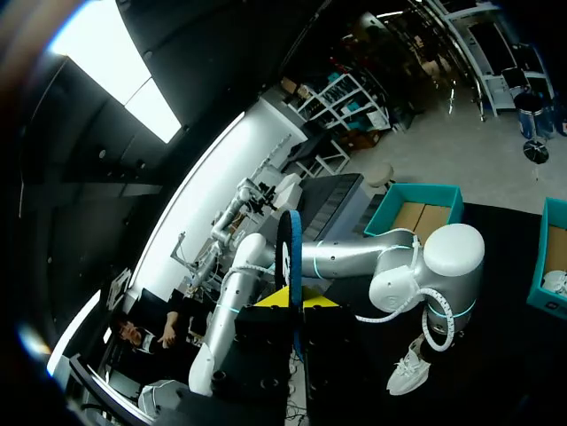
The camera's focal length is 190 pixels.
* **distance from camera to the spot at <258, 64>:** 3.2 meters
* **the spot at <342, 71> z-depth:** 2.3 meters
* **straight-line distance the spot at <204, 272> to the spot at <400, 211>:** 1.8 meters
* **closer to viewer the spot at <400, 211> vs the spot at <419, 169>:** the spot at <400, 211>
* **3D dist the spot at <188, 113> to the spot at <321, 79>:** 2.9 meters
